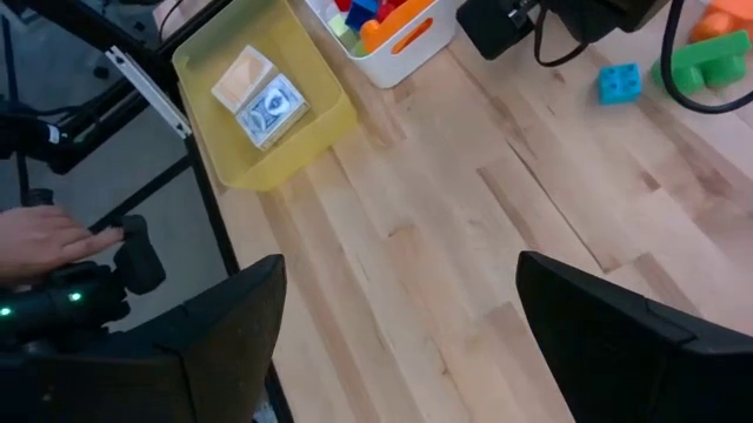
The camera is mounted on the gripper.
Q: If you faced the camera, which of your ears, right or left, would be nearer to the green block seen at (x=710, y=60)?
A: left
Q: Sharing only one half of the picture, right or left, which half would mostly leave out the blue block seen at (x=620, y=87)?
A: left
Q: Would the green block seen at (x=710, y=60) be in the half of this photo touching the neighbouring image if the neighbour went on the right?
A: yes
